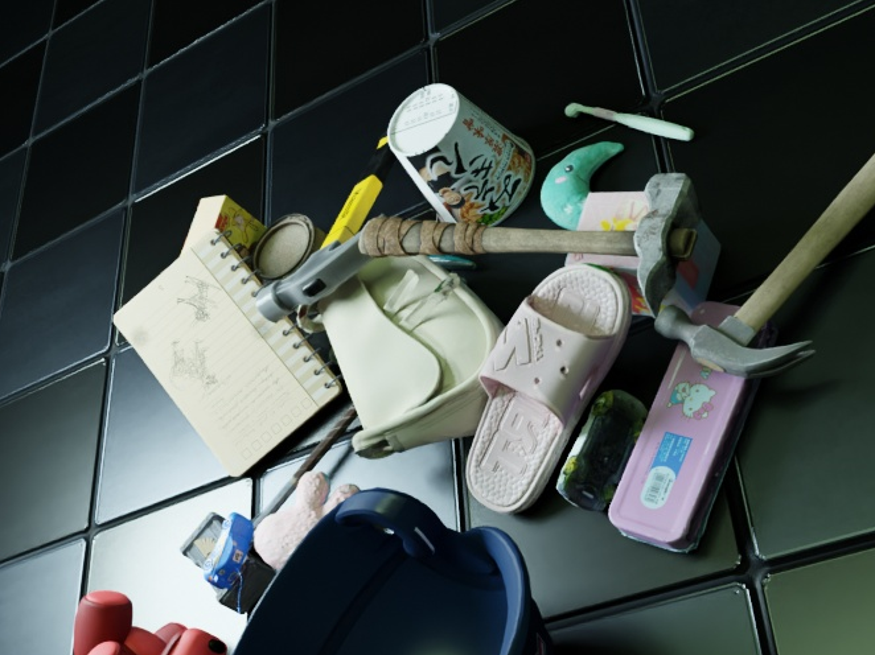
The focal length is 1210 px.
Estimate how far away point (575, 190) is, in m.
1.177
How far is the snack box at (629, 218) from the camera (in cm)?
107.0
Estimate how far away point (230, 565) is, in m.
1.139
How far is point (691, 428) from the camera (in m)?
0.983
